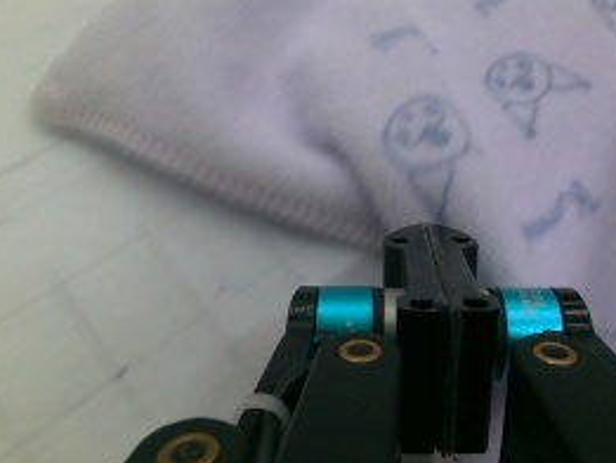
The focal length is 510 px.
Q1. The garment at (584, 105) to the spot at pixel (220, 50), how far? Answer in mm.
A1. Around 100 millimetres

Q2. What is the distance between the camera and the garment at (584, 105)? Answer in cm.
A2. Around 13.8 centimetres

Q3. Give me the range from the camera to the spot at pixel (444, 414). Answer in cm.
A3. Around 7.6 centimetres

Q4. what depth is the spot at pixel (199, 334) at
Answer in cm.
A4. Around 10.8 centimetres

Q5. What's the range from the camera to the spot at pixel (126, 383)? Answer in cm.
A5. Around 10.3 centimetres

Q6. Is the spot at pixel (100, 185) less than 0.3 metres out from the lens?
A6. Yes

